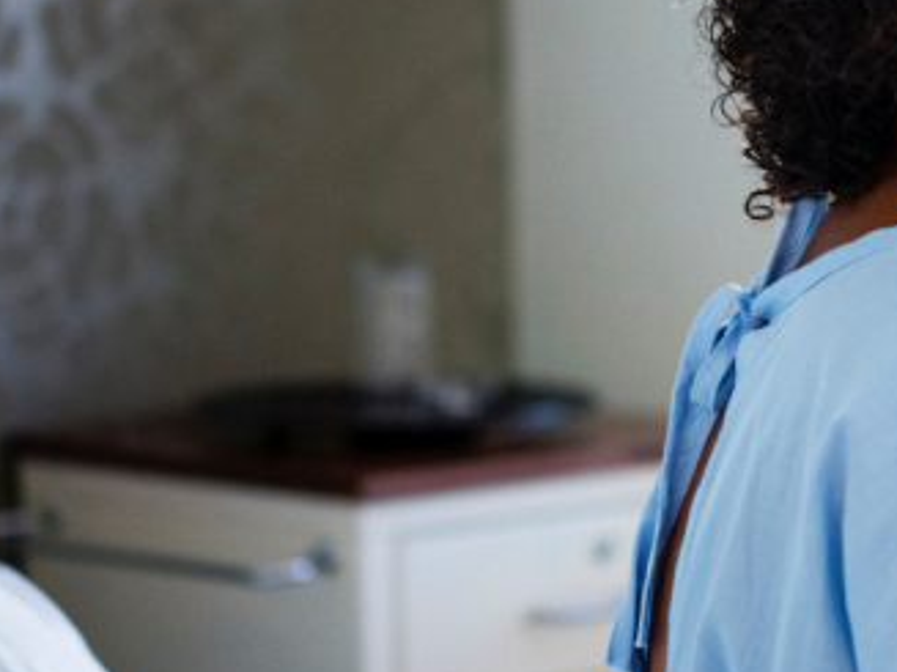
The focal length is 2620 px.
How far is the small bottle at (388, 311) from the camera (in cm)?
273.0
